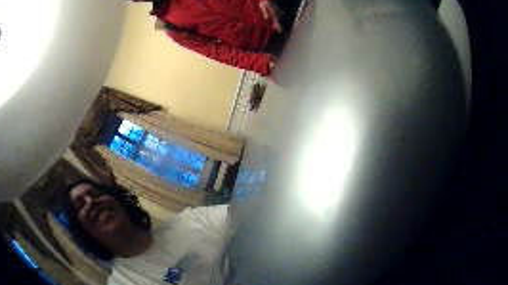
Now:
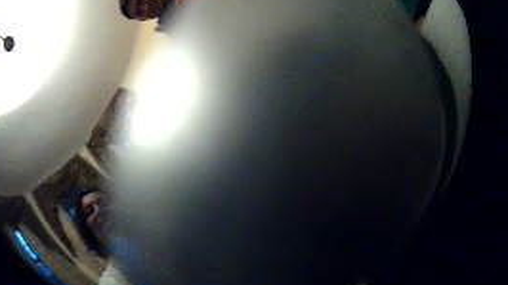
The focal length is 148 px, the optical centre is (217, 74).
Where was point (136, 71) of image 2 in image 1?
[119, 70]
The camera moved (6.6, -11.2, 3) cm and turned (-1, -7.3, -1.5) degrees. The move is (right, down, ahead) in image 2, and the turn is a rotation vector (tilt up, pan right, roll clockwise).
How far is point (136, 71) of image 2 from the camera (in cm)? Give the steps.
Same point in image 1: (119, 70)
Lens distortion: too large to triangulate
Estimated depth ≈ 285.6 cm
